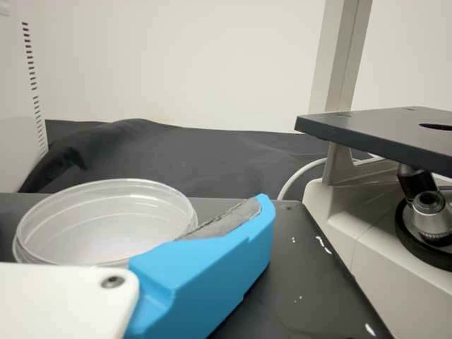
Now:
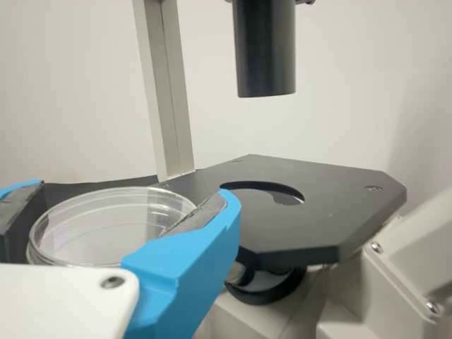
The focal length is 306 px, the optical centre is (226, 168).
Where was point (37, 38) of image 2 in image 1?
out of view
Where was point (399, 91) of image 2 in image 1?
out of view
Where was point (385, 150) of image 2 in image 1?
out of view
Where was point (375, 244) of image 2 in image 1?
out of view
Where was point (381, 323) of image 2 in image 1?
out of view
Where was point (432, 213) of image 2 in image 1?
out of view
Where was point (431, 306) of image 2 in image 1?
out of view
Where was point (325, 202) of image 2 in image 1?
out of view
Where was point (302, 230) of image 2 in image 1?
out of view
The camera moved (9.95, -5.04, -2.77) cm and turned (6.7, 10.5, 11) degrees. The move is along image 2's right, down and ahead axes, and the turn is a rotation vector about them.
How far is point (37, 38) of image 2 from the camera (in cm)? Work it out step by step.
Match in image 1: out of view, so can't triangulate
Depth ≈ 92.1 cm
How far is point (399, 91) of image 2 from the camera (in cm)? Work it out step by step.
Match in image 1: out of view, so can't triangulate
Depth ≈ 37.6 cm
